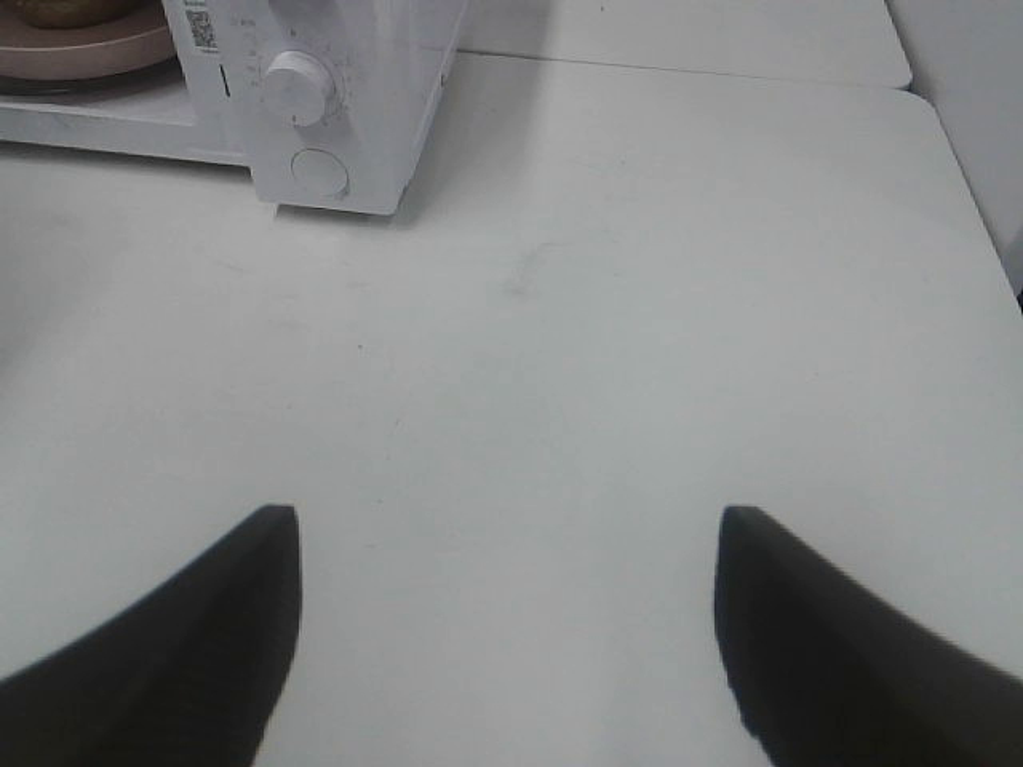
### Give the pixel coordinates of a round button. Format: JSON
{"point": [318, 170]}

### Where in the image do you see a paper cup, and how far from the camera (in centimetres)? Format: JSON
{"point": null, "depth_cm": null}

